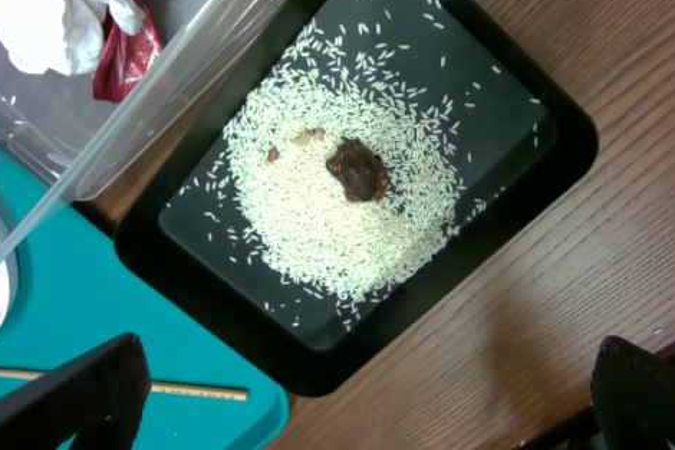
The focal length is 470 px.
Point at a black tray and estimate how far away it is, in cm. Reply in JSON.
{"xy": [309, 355], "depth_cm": 36.5}
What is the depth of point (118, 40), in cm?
26.9
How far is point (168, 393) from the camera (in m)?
0.398
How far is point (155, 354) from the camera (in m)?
0.387
